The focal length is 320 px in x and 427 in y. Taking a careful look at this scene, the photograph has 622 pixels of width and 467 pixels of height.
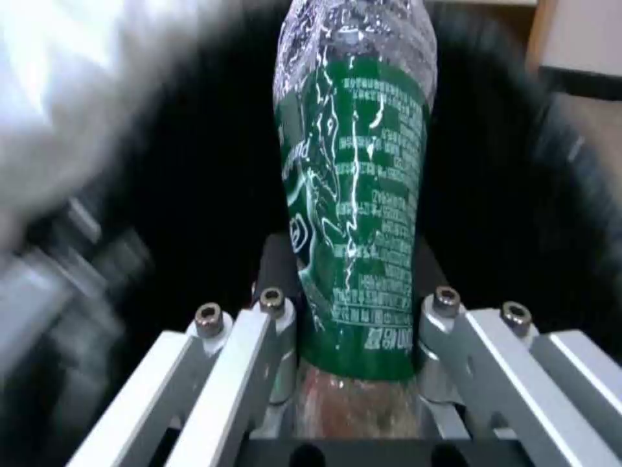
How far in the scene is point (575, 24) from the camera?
2.547 feet

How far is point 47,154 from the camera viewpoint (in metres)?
0.37

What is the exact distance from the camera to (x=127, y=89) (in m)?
0.42

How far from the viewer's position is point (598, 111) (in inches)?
31.60

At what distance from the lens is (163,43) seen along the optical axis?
1.443ft

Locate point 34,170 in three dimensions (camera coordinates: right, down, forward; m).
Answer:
(-0.319, -0.055, 0.360)

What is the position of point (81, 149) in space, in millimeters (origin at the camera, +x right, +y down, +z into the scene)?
(-292, -81, 398)

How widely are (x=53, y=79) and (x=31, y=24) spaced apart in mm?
42

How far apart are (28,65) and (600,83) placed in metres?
1.14

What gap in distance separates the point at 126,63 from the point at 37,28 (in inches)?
3.82

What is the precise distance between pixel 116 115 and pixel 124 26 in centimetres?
8.4

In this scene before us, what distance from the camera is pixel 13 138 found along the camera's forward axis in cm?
33.2

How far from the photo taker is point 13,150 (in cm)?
33.6

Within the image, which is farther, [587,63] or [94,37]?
[587,63]

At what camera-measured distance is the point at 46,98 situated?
34.7 cm
